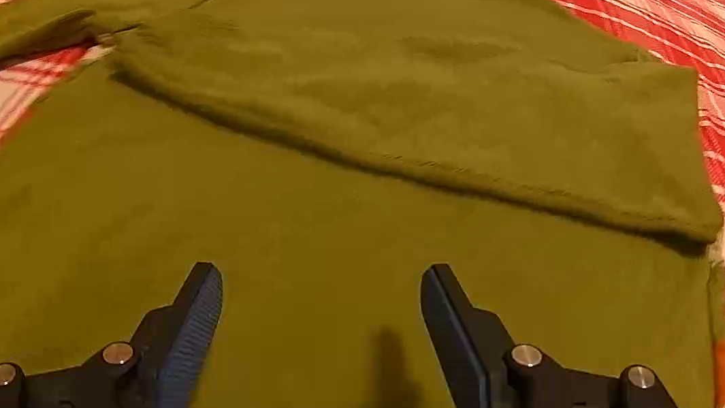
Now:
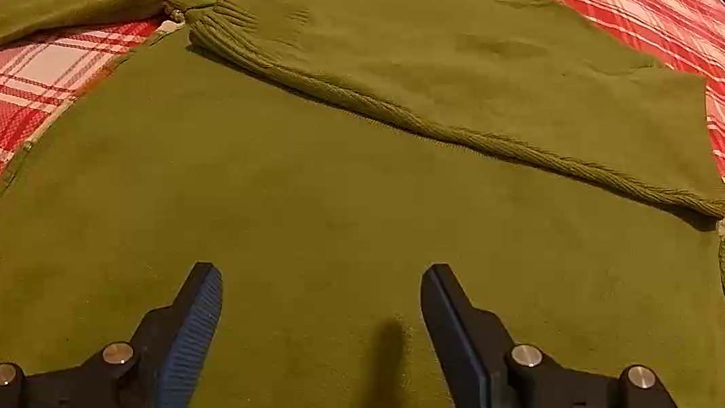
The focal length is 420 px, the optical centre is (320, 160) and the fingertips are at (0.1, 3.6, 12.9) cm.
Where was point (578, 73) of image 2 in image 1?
[549, 73]
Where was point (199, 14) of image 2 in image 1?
[123, 39]
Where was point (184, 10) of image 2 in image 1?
[112, 33]
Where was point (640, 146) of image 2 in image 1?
[619, 161]
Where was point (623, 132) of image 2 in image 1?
[600, 144]
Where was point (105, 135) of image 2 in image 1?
[31, 179]
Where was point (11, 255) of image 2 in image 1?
out of view
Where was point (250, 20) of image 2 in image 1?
[172, 41]
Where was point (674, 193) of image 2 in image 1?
[657, 218]
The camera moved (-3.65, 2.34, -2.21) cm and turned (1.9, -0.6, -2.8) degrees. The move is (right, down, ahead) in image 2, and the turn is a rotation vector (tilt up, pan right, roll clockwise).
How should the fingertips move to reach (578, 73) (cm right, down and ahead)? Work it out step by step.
Same point in image 1: (549, 73)
Lens distortion: too large to triangulate
Depth ≈ 25.7 cm
Right of the camera ≈ 18.7 cm
Down from the camera ≈ -6.3 cm
From the fingertips = (right, down, depth) - fingertips = (18.7, -6.3, 25.7) - (0.1, 3.6, 12.9) = (18.6, -9.9, 12.8) cm
If I closed now, would that point be between the fingertips? no
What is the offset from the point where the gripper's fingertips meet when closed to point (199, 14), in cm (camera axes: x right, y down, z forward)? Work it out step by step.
Same point in image 1: (123, 39)
Lens distortion: too large to triangulate
Depth ≈ 27.0 cm
Right of the camera ≈ -8.4 cm
Down from the camera ≈ -10.2 cm
From the fingertips = (right, down, depth) - fingertips = (-8.4, -10.2, 27.0) - (0.1, 3.6, 12.9) = (-8.5, -13.8, 14.1) cm
If I closed now, would that point be between the fingertips? no
